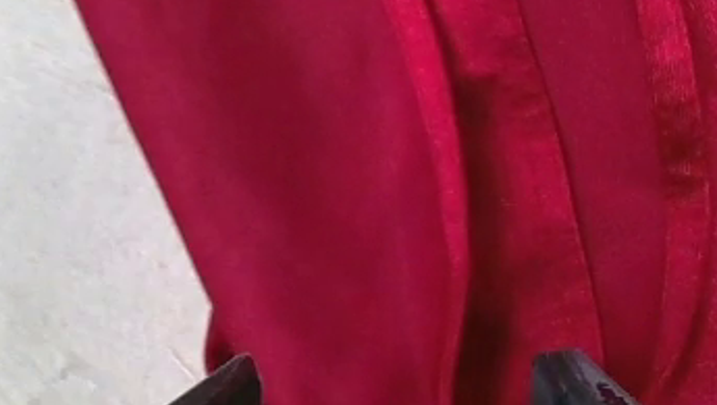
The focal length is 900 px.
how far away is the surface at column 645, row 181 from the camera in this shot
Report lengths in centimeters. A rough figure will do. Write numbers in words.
sixteen centimetres
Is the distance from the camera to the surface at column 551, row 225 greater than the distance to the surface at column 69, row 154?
no
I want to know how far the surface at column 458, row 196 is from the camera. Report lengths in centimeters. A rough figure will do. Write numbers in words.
seventeen centimetres
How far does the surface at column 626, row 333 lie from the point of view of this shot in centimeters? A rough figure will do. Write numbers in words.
seventeen centimetres
